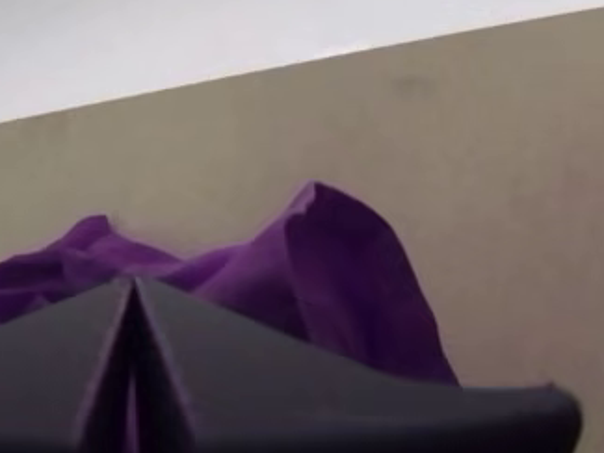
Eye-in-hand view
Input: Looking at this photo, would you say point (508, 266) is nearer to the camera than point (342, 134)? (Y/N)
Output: Y
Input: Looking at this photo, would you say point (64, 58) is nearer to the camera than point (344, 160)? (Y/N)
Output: N
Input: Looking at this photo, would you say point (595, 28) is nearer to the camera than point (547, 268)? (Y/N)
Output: N
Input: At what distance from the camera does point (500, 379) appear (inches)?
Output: 14.4 in
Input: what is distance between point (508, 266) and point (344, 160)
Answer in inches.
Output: 5.4 in
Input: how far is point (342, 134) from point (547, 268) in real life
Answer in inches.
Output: 6.9 in
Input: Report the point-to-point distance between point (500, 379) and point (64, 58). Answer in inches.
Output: 17.7 in
